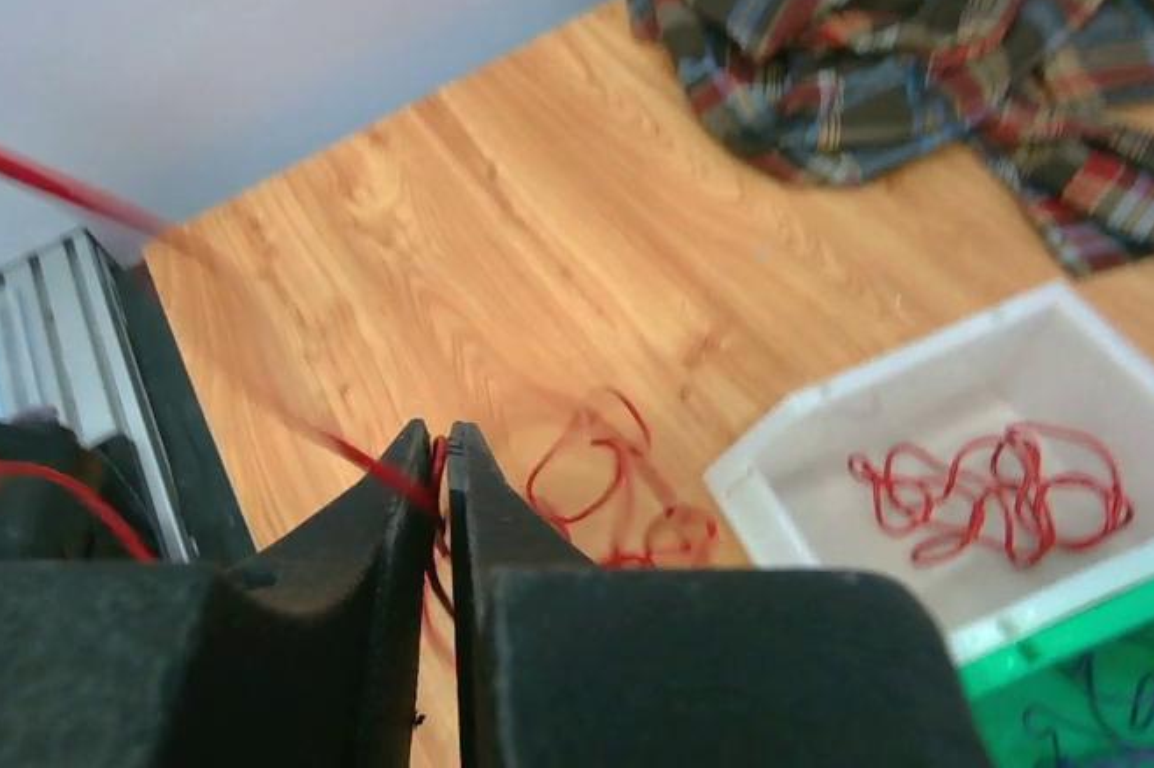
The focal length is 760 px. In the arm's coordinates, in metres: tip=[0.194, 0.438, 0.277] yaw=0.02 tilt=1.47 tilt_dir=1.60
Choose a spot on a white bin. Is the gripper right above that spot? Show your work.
White bin: at (1030, 363)
Spot straight below the gripper: (556, 689)
Gap right in the image ≈ 0.244 m
Gap up in the image ≈ 0.131 m
Image right, in the arm's axes = (cos(yaw), sin(yaw)) = (cos(0.02), sin(0.02)) = (1.000, 0.020)
Image up, in the arm's axes = (-sin(yaw), cos(yaw)) = (-0.020, 1.000)
Move = gap right × image right + gap up × image up = 0.244 × (1.000, 0.020) + 0.131 × (-0.020, 1.000) = (0.241, 0.136) m
New position = tip + move = (0.194, 0.438) + (0.241, 0.136) = (0.435, 0.574) m
Distance to move = √(0.241² + 0.136²) = 0.277 m
Lined up (within 0.02 m)? 0.277 ≥ 0.02, so no
